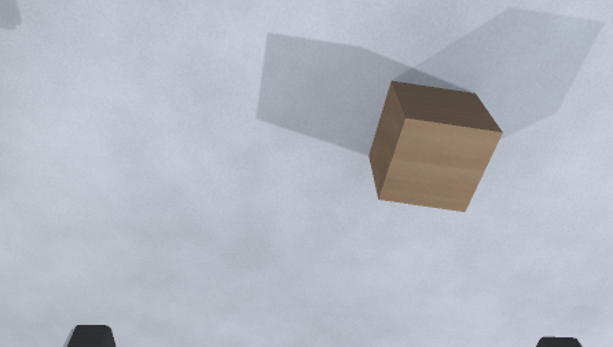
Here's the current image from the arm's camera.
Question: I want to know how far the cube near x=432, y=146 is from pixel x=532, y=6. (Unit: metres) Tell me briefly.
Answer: Around 0.053m, point to point.

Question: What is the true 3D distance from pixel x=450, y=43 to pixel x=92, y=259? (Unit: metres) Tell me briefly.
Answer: Straight line: 0.169m.

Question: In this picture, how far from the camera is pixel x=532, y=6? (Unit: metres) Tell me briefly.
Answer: Its depth is about 0.166m.

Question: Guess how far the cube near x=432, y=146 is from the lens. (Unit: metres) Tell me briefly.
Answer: Estimated at 0.157m.

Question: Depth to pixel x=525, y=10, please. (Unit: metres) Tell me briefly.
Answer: It's 0.167m away.

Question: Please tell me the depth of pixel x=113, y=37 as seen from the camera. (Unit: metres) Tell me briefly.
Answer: About 0.167m from the camera.

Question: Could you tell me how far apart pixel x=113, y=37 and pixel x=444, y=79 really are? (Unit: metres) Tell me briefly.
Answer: Somewhere around 0.111m.

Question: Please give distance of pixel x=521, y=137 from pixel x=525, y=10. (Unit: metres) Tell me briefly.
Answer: Best guess: 0.044m.

